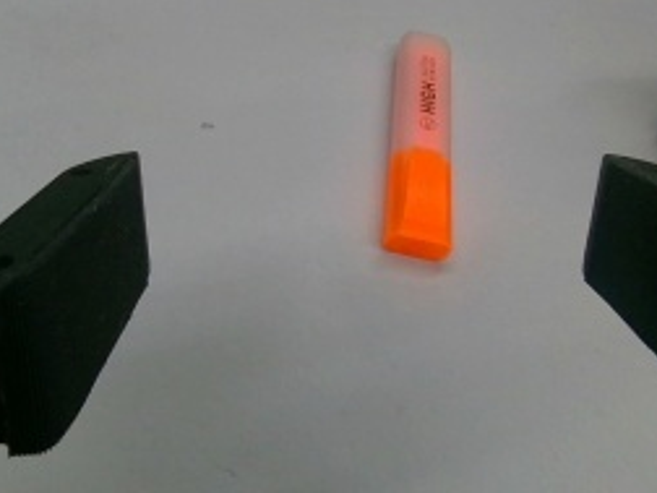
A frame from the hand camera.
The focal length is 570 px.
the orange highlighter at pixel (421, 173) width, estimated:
2.3cm
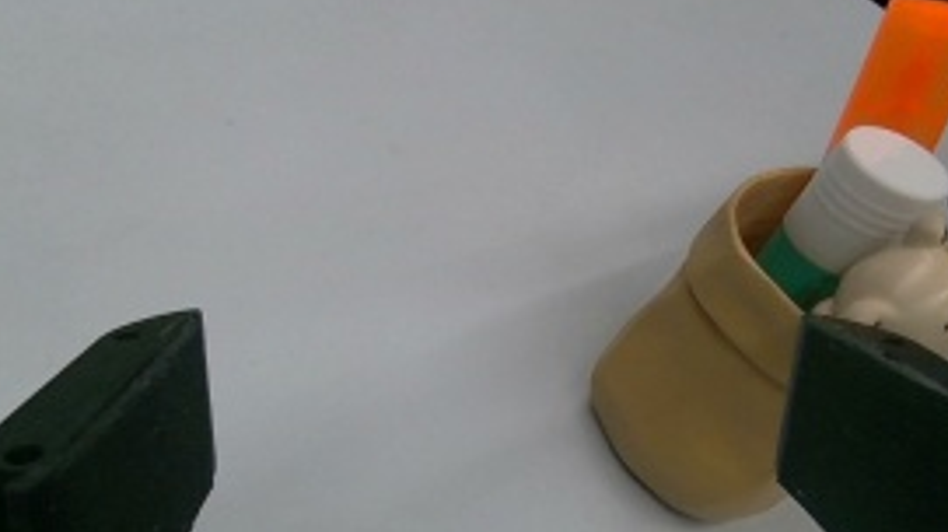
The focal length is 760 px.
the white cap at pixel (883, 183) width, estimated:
2.4cm
